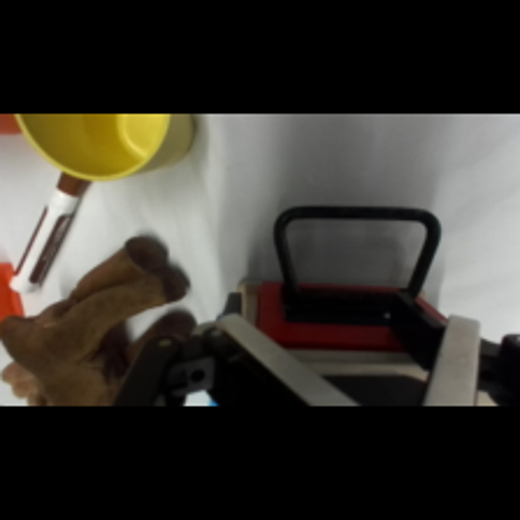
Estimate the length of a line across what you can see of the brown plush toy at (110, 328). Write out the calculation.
Actual size: about 17.3 cm
Endpoints: (15, 390), (187, 279)
Size in the image = sqrt((187 - 15)^2 + (390 - 279)^2) = 205 px
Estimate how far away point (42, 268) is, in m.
0.238
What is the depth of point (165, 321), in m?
0.243
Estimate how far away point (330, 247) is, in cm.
22.5
